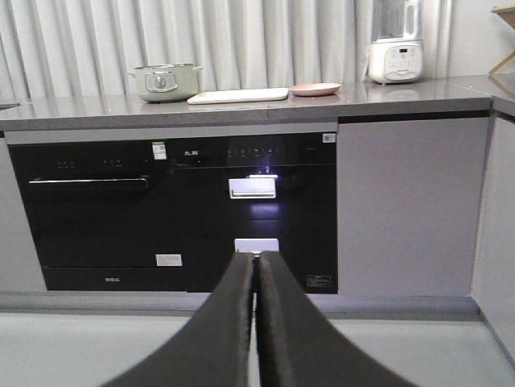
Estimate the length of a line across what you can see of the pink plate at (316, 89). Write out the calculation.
Physical size ≈ 17.5 cm
Endpoints: (290, 89), (337, 89)
Apparent size = 337 − 290 = 47 px
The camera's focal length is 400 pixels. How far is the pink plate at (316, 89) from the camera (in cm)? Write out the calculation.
Distance from the camera = focal length × physical size ÷ apparent size = 400 × 17.5 ÷ 47 = 148.9 cm
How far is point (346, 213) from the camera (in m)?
1.406
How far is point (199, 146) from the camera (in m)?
1.384
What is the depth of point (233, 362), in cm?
6.4
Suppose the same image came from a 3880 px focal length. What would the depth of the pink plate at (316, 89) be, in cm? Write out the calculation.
Distance from the camera = focal length × physical size ÷ apparent size = 3880 × 17.5 ÷ 47 = 1444.7 cm
